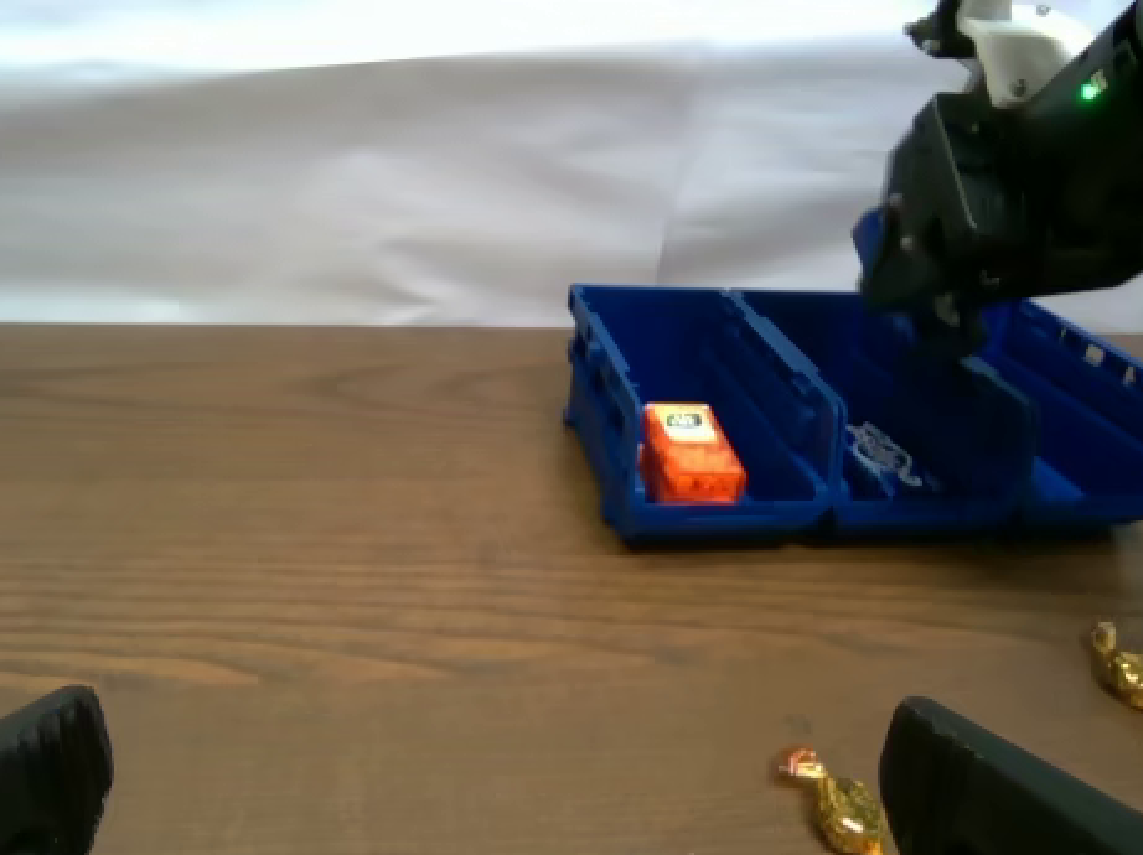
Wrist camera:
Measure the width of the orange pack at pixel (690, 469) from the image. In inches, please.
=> Maybe 1.8 in.
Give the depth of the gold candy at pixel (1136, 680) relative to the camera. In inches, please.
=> Somewhere near 12.9 in.
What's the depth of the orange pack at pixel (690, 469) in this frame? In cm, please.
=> About 38.9 cm from the camera.
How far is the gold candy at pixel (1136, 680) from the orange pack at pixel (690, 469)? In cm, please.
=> The distance is about 19.9 cm.
